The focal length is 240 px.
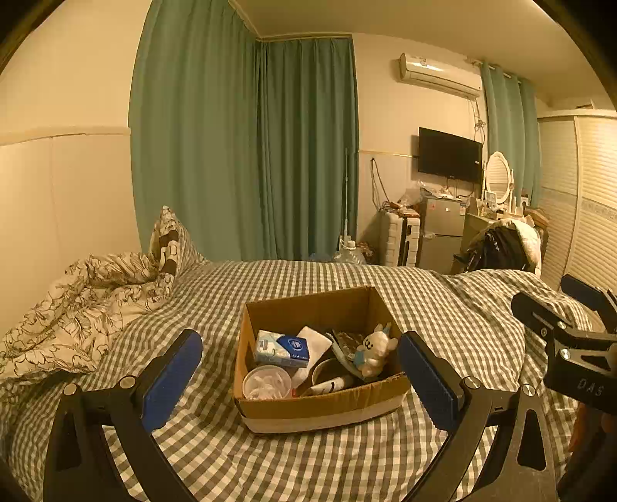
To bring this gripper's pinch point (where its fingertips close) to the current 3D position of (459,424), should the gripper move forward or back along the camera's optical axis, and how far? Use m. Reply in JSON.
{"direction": "back", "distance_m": 0.083}

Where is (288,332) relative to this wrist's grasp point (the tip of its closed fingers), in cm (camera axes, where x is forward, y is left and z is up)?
(28.1, 1.9, -8.6)

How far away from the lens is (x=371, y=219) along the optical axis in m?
2.174

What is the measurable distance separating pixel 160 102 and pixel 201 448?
45.87 inches

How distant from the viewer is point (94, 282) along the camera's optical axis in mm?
456

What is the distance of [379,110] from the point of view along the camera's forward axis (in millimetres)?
1795

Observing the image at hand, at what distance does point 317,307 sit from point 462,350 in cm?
29.8

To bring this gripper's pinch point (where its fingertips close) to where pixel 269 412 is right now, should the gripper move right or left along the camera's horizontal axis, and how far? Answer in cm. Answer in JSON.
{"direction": "left", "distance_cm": 3.2}

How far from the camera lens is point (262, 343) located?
0.305 metres

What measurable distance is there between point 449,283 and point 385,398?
0.480 m

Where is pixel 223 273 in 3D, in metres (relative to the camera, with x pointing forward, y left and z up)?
(0.684, 0.224, -0.026)

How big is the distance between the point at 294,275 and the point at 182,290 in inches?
12.38

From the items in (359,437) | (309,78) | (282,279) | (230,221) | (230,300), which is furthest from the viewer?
(309,78)

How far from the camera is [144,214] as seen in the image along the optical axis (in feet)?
2.468

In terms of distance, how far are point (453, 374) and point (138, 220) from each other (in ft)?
3.093

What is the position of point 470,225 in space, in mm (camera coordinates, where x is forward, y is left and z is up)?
(1732, -1557, 356)

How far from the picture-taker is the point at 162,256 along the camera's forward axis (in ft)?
1.744

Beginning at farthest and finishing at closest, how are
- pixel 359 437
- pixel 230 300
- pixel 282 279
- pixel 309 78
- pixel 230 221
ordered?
1. pixel 309 78
2. pixel 230 221
3. pixel 282 279
4. pixel 230 300
5. pixel 359 437

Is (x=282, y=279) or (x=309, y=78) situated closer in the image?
(x=282, y=279)

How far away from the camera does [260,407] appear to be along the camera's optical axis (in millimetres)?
222

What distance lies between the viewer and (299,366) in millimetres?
301

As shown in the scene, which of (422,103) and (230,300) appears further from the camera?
(422,103)

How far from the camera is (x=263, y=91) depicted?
182.9cm

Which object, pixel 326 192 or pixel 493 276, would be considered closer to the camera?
pixel 493 276

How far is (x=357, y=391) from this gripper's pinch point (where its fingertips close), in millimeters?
151

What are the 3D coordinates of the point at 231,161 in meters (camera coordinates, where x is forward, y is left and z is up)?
(1.533, 0.483, 0.728)

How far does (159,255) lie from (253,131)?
6.023 feet
